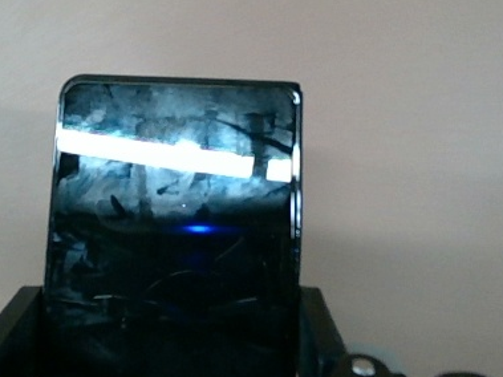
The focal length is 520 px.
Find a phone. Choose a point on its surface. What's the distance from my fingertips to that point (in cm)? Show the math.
Where the fingertips would meet: at (173, 308), depth ≈ 16.4 cm
Phone: at (175, 219), depth ≈ 15.0 cm
Ahead = object depth - fingertip depth = 15.0 - 16.4 = -1.4 cm
Right of the fingertips ≈ 0.1 cm
Down from the fingertips ≈ -3.1 cm
Total distance = √(ahead² + right² + down²) = √((-1.4)² + 0.1² + (-3.1)²) = 3.4 cm
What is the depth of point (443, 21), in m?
0.256
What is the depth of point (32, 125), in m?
0.232
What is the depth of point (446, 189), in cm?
25.0
